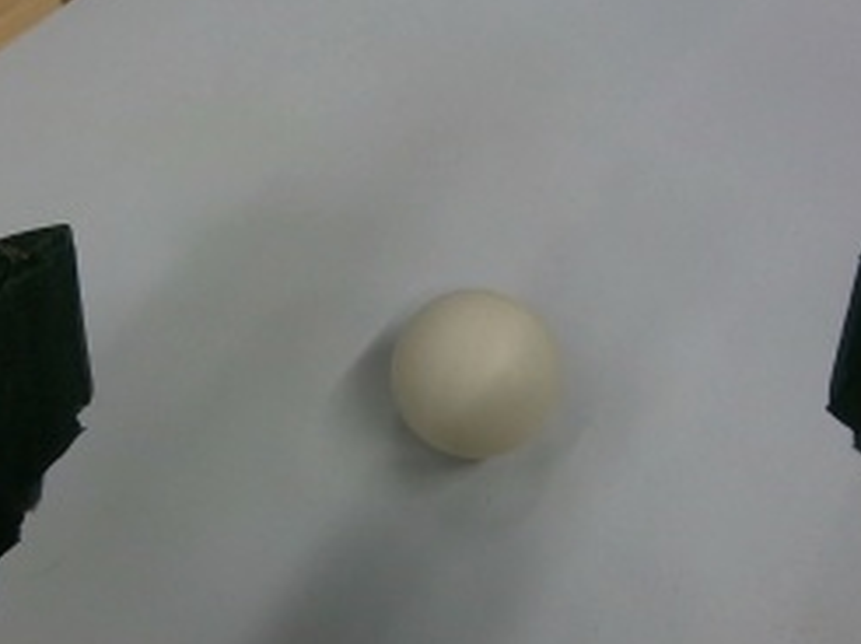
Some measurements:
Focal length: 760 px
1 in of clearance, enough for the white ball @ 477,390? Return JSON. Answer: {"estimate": false}
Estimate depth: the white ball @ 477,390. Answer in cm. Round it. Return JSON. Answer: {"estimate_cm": 17}
